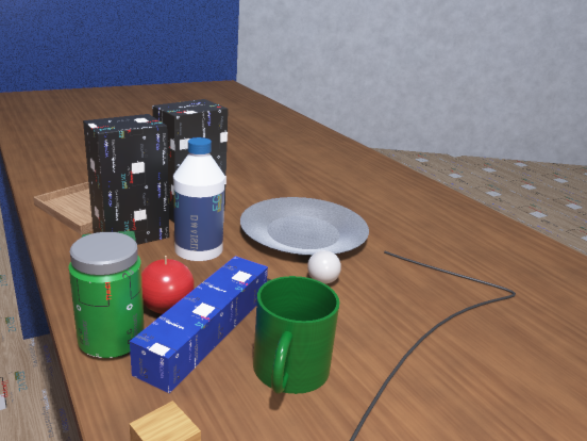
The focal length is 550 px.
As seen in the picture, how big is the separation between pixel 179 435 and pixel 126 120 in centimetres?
44.6

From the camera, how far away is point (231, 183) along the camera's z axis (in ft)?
3.25

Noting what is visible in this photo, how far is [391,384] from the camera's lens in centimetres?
55.4

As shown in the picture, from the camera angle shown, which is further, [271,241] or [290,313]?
[271,241]

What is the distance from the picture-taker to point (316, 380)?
530 mm

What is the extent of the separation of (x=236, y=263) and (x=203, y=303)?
0.298 ft

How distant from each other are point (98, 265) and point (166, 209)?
0.28 m

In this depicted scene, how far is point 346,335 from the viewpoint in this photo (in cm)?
61.9

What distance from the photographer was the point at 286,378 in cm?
51.3

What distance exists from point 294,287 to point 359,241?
24.8 centimetres

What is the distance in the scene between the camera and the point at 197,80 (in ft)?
5.67

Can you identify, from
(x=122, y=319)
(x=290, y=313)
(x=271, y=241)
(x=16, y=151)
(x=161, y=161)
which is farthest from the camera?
(x=16, y=151)

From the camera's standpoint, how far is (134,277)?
0.52 metres

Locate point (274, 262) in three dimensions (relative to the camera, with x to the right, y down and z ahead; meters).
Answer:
(-0.026, 0.058, 0.750)

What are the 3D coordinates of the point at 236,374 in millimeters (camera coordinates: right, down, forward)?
(-57, 154, 544)

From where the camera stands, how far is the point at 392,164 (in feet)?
3.79

